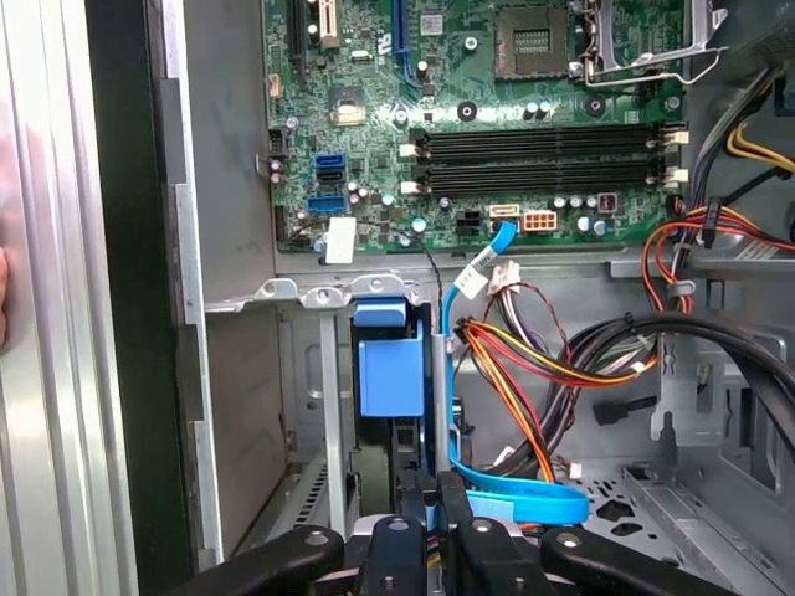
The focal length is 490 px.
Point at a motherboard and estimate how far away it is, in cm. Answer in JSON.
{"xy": [435, 118], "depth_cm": 29.4}
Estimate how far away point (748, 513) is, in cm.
24.1
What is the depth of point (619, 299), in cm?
30.9
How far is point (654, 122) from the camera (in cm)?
27.7
